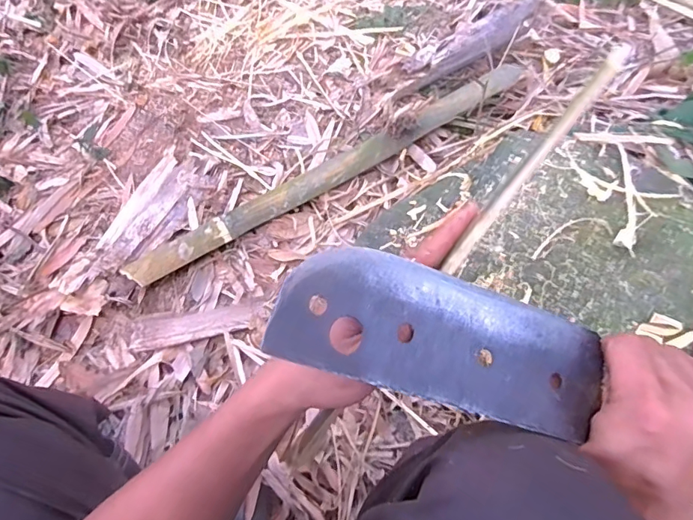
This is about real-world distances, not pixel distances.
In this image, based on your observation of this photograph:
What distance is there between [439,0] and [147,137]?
957 millimetres

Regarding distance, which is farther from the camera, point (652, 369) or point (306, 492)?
point (306, 492)

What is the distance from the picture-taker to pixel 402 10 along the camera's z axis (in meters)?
1.339

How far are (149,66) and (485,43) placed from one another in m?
0.977

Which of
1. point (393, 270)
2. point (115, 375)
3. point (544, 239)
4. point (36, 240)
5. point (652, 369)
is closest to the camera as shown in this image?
point (393, 270)

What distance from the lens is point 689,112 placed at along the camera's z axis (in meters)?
0.794

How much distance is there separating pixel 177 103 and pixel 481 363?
120.2cm

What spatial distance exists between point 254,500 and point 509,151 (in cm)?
60.4

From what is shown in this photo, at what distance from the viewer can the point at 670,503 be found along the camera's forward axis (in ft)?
0.959

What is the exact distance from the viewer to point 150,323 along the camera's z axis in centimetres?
89.5

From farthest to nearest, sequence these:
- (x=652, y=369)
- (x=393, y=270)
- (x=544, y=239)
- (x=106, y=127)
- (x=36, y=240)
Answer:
(x=106, y=127) > (x=36, y=240) > (x=544, y=239) > (x=652, y=369) > (x=393, y=270)

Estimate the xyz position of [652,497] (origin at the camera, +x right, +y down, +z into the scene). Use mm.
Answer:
(173, 133, 290)

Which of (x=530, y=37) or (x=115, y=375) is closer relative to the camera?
(x=115, y=375)

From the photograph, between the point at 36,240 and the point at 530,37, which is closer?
the point at 36,240

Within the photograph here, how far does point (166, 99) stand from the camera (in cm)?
123.1

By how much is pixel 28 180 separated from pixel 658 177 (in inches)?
52.13

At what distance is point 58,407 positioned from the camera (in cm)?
46.3

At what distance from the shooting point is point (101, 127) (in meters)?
1.188

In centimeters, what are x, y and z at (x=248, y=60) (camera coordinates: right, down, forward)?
(-30.1, -61.3, 132.0)

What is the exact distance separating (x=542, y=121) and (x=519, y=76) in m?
0.155

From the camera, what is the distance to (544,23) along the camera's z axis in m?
1.470

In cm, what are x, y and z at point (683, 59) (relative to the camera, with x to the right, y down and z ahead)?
(75.2, -45.4, 105.2)

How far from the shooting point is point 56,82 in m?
1.266
